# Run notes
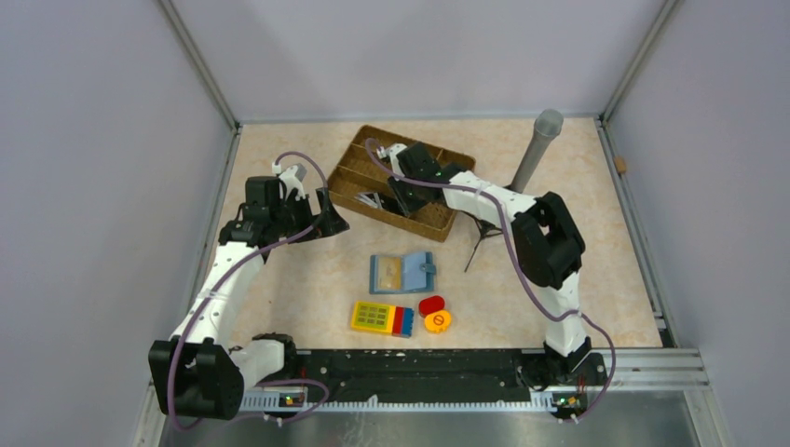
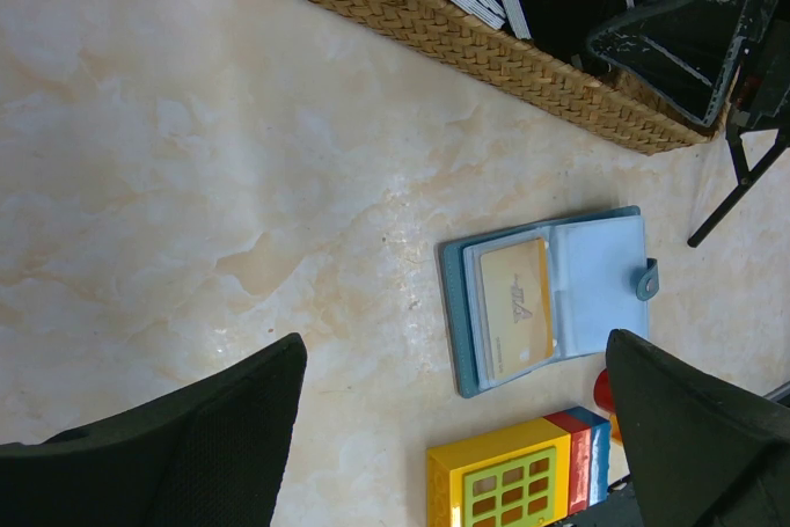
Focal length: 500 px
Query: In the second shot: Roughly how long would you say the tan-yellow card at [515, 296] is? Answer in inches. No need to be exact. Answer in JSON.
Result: {"answer_in": 3}
